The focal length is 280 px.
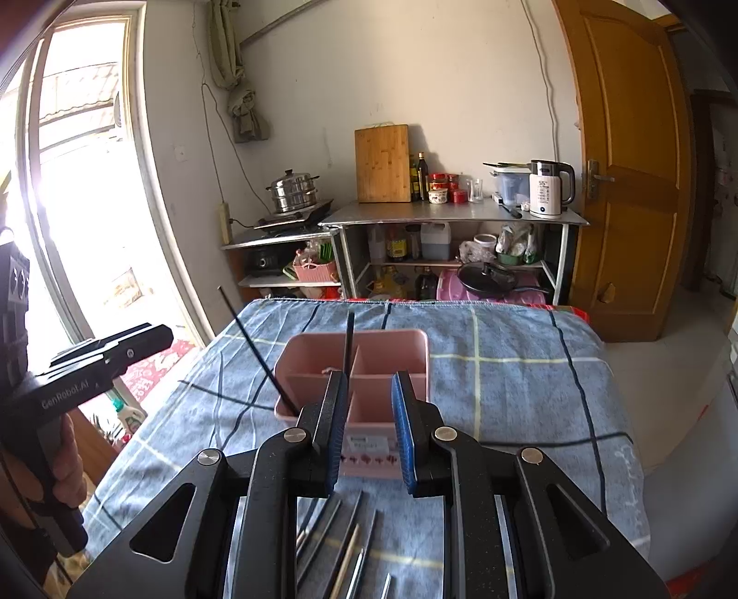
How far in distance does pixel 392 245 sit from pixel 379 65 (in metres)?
1.07

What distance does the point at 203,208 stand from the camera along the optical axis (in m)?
1.28

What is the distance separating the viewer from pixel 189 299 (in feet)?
4.46

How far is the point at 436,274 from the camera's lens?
5.271 ft

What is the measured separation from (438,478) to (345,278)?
4.408 feet

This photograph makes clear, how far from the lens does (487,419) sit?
1.045 feet

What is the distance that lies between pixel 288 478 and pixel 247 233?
1.68 metres

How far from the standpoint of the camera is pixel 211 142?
1210mm

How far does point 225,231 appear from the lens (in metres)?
1.42

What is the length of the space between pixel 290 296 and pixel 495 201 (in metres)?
1.30

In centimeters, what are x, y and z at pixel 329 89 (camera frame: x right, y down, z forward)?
(-21.8, -126.6, 126.3)

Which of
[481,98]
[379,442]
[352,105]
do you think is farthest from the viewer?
[352,105]

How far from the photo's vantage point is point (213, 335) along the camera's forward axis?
147.1 cm

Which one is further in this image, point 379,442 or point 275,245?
point 275,245

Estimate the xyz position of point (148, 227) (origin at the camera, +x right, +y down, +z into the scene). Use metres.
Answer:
(-1.144, -0.425, 1.108)

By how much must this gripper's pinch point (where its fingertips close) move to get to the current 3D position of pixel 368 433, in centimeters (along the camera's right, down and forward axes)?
(0.0, 7.5, 10.8)

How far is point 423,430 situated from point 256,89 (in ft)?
6.69

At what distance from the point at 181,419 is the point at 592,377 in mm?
665

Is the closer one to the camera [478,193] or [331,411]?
[331,411]

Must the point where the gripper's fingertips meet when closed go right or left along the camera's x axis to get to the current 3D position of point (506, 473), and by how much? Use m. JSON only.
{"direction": "right", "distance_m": 0.038}

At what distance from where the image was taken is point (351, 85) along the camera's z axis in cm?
122.6

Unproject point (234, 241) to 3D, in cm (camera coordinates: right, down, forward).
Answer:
(-75.2, -38.1, 144.6)

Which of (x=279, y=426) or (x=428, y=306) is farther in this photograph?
(x=428, y=306)

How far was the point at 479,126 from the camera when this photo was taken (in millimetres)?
1178

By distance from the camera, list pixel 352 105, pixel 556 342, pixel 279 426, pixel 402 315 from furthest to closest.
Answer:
pixel 352 105 > pixel 402 315 > pixel 556 342 > pixel 279 426

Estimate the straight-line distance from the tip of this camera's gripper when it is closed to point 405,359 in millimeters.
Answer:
170

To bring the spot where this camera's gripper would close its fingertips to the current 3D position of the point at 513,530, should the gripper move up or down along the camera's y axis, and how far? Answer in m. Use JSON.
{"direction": "down", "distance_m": 0.020}
